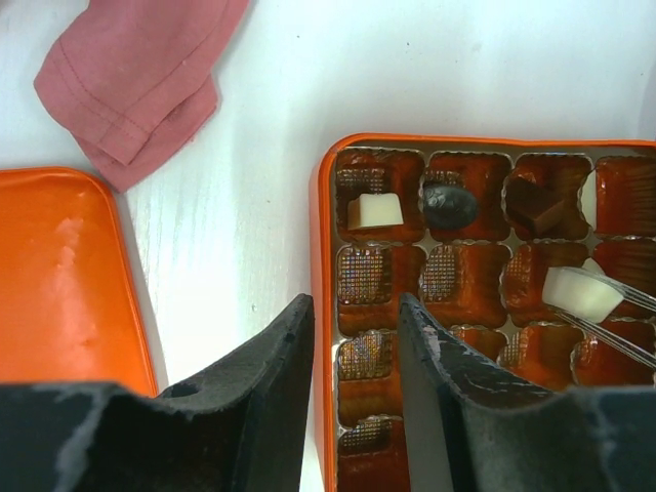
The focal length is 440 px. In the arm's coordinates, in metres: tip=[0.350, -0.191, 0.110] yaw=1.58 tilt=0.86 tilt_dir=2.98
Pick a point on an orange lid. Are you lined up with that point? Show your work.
Orange lid: pixel (11, 277)
Going straight down, the gripper lands at: (334, 284)
Error right in the picture: about -0.152 m
Error up in the picture: about 0.003 m
Picture right, in the arm's axes = (cos(yaw), sin(yaw)) = (cos(1.58), sin(1.58)) = (-0.009, 1.000)
Picture up, in the arm's axes = (-sin(yaw), cos(yaw)) = (-1.000, -0.009)
Move = error right * picture right + error up * picture up = -0.152 * (-0.009, 1.000) + 0.003 * (-1.000, -0.009) = (-0.002, -0.152) m
Goal = tip + move = (0.350, -0.191) + (-0.002, -0.152) = (0.348, -0.343) m
Distance to move = sqrt((-0.002)^2 + (-0.152)^2) = 0.152 m
Lined up (within 0.02 m)? 0.152 >= 0.02, so no
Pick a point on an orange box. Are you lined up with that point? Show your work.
Orange box: pixel (491, 145)
Going straight down, the gripper lands at: (334, 284)
Error right in the picture: about 0.072 m
Error up in the picture: about 0.063 m
Picture right, in the arm's axes = (cos(yaw), sin(yaw)) = (cos(1.58), sin(1.58)) = (-0.009, 1.000)
Picture up, in the arm's axes = (-sin(yaw), cos(yaw)) = (-1.000, -0.009)
Move = error right * picture right + error up * picture up = 0.072 * (-0.009, 1.000) + 0.063 * (-1.000, -0.009) = (-0.064, 0.071) m
Goal = tip + move = (0.350, -0.191) + (-0.064, 0.071) = (0.286, -0.120) m
Distance to move = sqrt((-0.064)^2 + 0.071^2) = 0.096 m
Lined up (within 0.02 m)? 0.096 >= 0.02, so no
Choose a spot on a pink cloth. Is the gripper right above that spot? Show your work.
Pink cloth: pixel (134, 82)
Going straight down, the gripper lands at: (334, 284)
Error right in the picture: about -0.087 m
Error up in the picture: about 0.092 m
Picture right, in the arm's axes = (cos(yaw), sin(yaw)) = (cos(1.58), sin(1.58)) = (-0.009, 1.000)
Picture up, in the arm's axes = (-sin(yaw), cos(yaw)) = (-1.000, -0.009)
Move = error right * picture right + error up * picture up = -0.087 * (-0.009, 1.000) + 0.092 * (-1.000, -0.009) = (-0.091, -0.088) m
Goal = tip + move = (0.350, -0.191) + (-0.091, -0.088) = (0.259, -0.279) m
Distance to move = sqrt((-0.091)^2 + (-0.088)^2) = 0.127 m
Lined up (within 0.02 m)? 0.127 >= 0.02, so no
